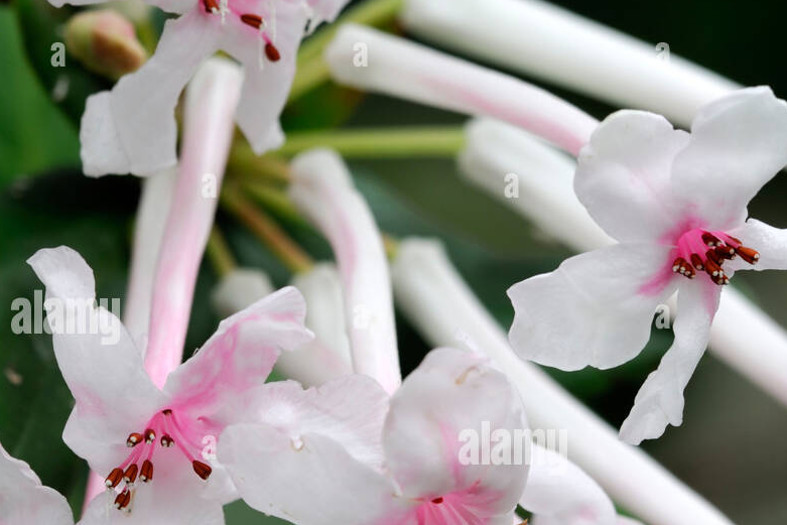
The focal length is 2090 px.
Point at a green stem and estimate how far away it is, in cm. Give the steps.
Position in the image: (380, 141)
Edge pixels: (275, 149), (465, 140)
Size in pixels = √((465 - 275)² + (149 - 140)²) = 190 px
Physical size ≈ 2.8 cm
Distance = focal length × physical size / size in pixels = 2090 × 2.8 / 190 = 30.8 cm
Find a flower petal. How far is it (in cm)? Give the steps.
Position in the image: (94, 363)
Edge pixels: (59, 248), (120, 460)
Size in pixels = √((120 - 59)² + (460 - 248)²) = 221 px
Physical size ≈ 2.3 cm
Distance = focal length × physical size / size in pixels = 2090 × 2.3 / 221 = 21.8 cm
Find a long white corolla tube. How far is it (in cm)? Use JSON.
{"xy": [732, 319], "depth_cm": 29.5}
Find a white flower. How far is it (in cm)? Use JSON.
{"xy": [678, 244], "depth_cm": 23.3}
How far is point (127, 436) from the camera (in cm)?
22.3
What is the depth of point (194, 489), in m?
0.227
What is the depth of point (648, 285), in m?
0.233
